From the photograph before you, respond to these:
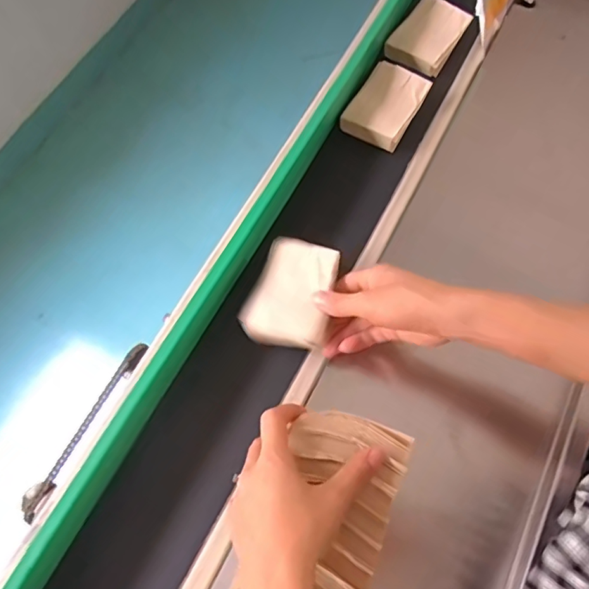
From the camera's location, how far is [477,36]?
0.640m

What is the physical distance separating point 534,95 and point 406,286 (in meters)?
0.556

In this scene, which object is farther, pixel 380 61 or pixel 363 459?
pixel 380 61

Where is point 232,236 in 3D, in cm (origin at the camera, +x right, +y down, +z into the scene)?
(-7.2, -6.7, 58.9)

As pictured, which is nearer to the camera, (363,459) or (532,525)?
(363,459)

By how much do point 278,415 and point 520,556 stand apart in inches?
11.07

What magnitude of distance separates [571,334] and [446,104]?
39.4 cm

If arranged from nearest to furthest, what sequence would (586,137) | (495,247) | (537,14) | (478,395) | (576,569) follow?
(576,569) < (478,395) < (537,14) < (586,137) < (495,247)

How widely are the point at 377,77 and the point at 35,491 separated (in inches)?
24.22

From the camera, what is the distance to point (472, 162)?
88.7 centimetres

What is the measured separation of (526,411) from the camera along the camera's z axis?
0.610 metres

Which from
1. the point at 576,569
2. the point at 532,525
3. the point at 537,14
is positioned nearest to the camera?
the point at 576,569

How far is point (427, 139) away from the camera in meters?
0.628

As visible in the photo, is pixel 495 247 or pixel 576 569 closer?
pixel 576 569

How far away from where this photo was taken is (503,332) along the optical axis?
15.69 inches

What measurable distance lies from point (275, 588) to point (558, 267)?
35.50 inches

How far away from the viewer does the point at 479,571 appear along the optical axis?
1.685ft

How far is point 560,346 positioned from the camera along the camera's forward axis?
382mm

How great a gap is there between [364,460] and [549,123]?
2.250 feet

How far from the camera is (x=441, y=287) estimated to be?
16.34 inches

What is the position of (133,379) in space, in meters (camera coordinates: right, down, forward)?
(-0.174, 0.091, 0.551)

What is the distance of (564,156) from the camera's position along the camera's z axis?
0.850 metres

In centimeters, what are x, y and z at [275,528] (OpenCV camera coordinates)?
(-1.2, 15.0, 32.8)
